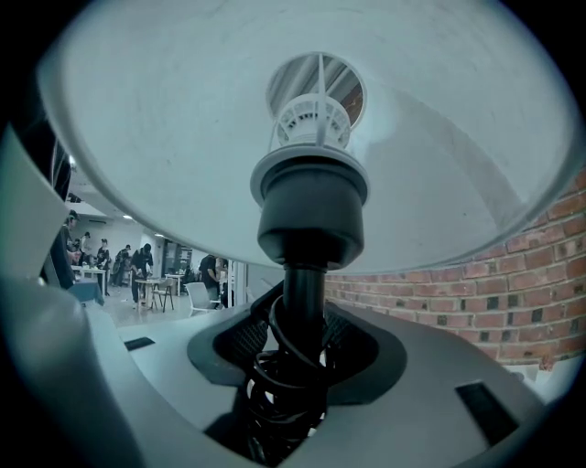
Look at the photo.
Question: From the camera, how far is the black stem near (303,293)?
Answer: The black stem near (303,293) sits about 2.9in away.

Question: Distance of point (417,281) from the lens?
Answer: Maybe 17.2in.

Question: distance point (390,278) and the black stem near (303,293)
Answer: The distance is about 26.6in.

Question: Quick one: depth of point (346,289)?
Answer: It's roughly 31.3in from the lens.

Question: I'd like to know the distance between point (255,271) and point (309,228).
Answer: Looks like 32.9in.

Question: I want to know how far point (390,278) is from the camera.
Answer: The depth is 21.8in.

